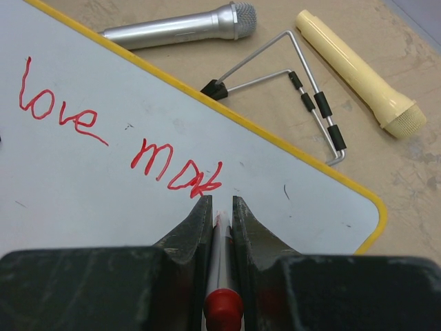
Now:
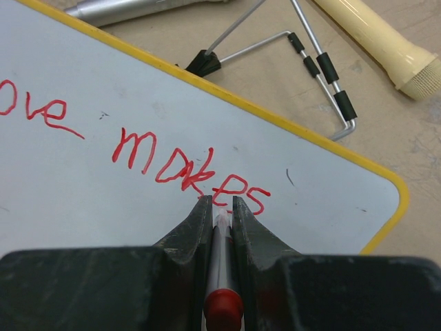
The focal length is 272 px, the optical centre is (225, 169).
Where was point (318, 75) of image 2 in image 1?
[313, 110]
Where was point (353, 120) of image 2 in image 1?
[343, 150]
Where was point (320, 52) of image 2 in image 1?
[317, 90]
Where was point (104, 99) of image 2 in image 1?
[132, 113]
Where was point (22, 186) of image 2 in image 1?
[43, 184]
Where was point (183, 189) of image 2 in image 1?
[192, 197]
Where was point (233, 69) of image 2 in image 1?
[239, 98]
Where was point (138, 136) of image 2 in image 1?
[157, 146]
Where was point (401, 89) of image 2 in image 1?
[385, 128]
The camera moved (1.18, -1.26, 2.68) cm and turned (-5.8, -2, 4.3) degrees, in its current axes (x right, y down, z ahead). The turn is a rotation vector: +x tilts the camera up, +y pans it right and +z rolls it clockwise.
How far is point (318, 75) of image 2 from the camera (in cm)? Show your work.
In image 1: (313, 110)
Lens distortion: small
Without the rotation = (313, 110) rotated by (5.8, 2, -4.3) degrees = (320, 72)
Shift in y = 72 − 75 = -3 px, too small to triangulate
Depth ≈ 33.5 cm
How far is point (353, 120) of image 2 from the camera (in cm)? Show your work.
In image 1: (343, 150)
Lens distortion: small
Without the rotation = (343, 150) rotated by (5.8, 2, -4.3) degrees = (353, 112)
Shift in y = 112 − 120 = -8 px, too small to triangulate
Depth ≈ 22.9 cm
